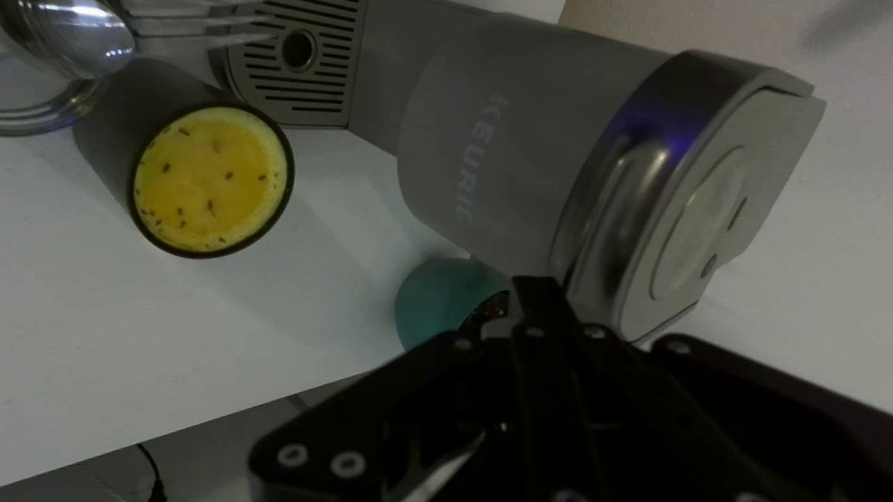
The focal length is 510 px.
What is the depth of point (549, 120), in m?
0.183
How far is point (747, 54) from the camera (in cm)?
69.2
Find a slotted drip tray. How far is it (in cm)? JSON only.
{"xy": [313, 90], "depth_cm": 37.7}
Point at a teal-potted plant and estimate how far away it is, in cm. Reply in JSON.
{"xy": [432, 300], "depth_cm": 57.0}
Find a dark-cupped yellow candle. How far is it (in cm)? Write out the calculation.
Location: (209, 181)
Endpoints: (139, 213), (282, 147)
Size in the image = sqrt((282 - 139)^2 + (213 - 147)^2) = 157 px
Physical size: about 8.2 cm
Distance = focal length * physical size / size in the image = 510 * 8.2 / 157 = 26.6 cm
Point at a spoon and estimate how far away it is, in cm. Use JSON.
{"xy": [79, 35], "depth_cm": 17.0}
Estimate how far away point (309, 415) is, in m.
0.095
